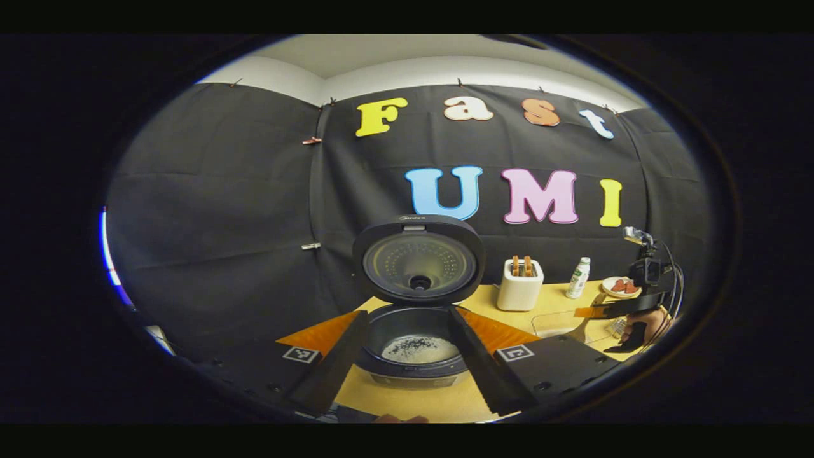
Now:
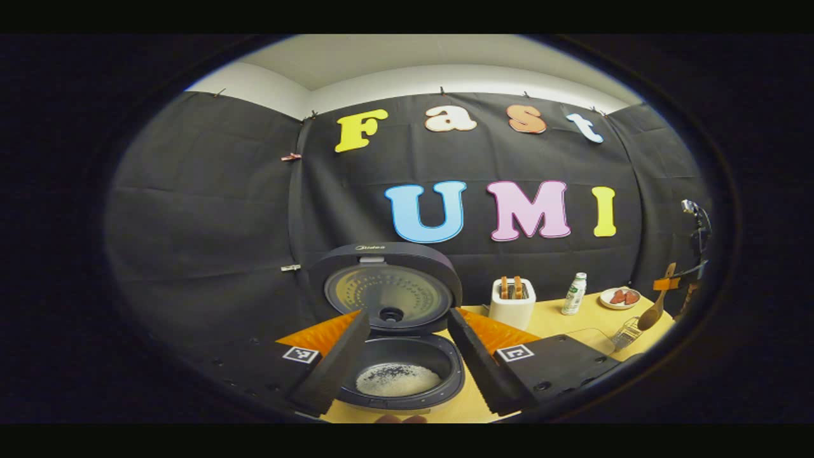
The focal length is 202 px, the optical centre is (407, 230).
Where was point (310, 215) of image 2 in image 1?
[332, 196]
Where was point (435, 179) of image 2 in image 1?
[454, 163]
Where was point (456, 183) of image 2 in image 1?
[473, 168]
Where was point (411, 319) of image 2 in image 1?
[438, 287]
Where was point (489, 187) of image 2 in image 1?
[504, 173]
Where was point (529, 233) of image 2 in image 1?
[539, 217]
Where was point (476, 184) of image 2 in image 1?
[492, 170]
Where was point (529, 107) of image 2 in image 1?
[543, 101]
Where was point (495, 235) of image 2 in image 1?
[507, 218]
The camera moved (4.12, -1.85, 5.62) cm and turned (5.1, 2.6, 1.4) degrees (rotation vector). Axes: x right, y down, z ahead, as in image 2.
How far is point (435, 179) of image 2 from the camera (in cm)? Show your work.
Match in image 1: (454, 163)
Lens distortion: too large to triangulate
Estimated depth ≈ 78.1 cm
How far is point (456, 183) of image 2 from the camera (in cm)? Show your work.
Match in image 1: (473, 168)
Lens distortion: too large to triangulate
Estimated depth ≈ 76.1 cm
